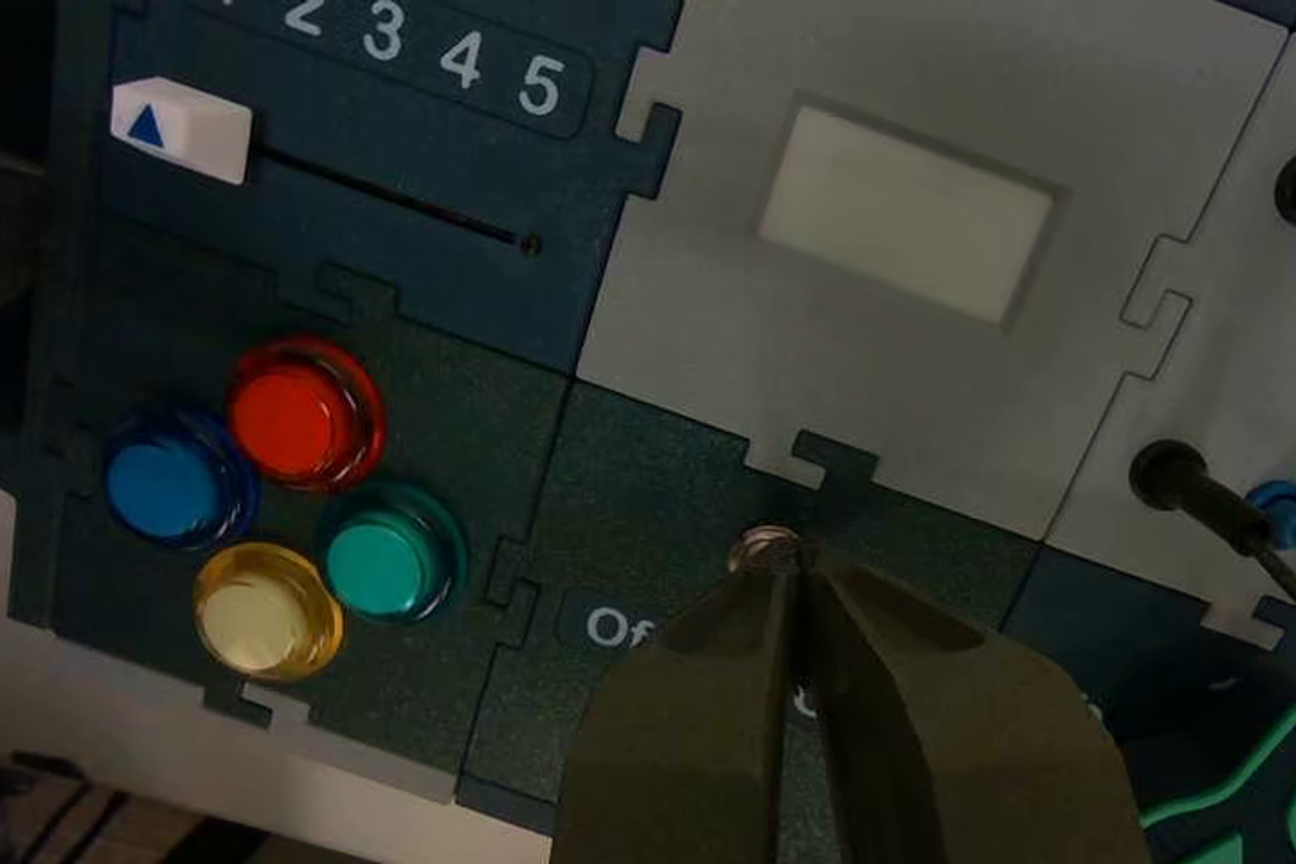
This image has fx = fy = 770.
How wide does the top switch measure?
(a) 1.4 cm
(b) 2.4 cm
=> a
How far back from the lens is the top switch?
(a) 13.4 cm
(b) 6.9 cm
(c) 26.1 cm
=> a
